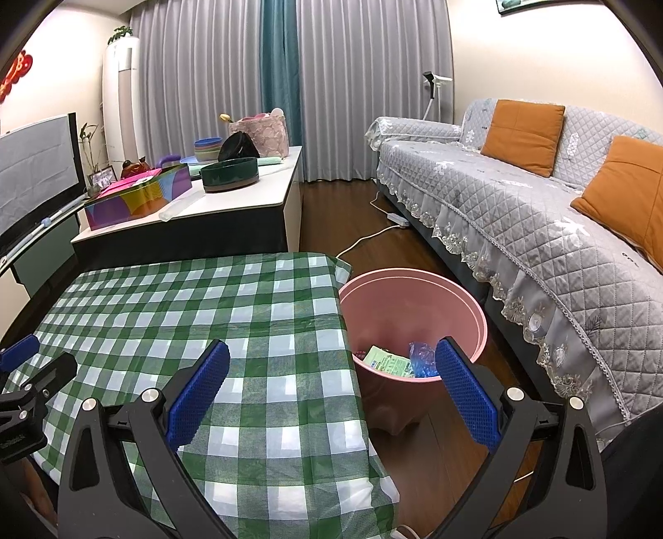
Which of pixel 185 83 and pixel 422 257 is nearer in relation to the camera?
pixel 422 257

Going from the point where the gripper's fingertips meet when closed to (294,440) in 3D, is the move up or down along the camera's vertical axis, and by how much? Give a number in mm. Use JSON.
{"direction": "down", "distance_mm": 114}

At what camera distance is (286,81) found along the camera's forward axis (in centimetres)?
165.0

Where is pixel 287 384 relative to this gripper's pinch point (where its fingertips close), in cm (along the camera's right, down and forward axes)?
(-4.6, 7.9, 11.3)

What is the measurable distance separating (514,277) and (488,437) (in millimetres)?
592

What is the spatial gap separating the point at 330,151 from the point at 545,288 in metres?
2.079

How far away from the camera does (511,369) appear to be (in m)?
0.537

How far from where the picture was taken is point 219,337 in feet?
0.975

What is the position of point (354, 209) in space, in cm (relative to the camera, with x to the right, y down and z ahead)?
(14.9, -40.1, 158.2)

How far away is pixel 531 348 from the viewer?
1.442 feet

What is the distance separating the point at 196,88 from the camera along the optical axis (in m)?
1.575

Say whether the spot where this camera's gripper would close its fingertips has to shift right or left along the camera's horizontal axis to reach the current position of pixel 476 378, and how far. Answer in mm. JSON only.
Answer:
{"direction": "right", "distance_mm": 51}

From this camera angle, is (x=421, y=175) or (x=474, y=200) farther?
(x=421, y=175)

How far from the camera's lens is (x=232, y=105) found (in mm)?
1730

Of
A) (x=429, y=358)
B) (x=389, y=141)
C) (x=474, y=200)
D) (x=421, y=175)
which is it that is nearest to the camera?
(x=429, y=358)

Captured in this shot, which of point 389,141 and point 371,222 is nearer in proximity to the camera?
point 371,222

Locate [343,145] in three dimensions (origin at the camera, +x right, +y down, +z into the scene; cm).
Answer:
(10.6, -112.2, 205.7)

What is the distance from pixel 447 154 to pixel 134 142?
2.244 meters

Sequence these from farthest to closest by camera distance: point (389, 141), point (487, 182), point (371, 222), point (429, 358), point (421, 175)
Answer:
point (389, 141) → point (371, 222) → point (421, 175) → point (487, 182) → point (429, 358)

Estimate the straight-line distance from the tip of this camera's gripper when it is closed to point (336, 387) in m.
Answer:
0.134

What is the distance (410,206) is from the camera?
1156 millimetres

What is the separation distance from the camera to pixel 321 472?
16.3 centimetres

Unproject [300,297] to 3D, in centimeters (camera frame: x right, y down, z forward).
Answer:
(-4.4, 3.5, 36.2)

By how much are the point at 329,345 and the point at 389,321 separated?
258 mm

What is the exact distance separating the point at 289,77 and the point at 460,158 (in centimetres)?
160.0

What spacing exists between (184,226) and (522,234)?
0.715 meters

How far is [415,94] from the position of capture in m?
1.804
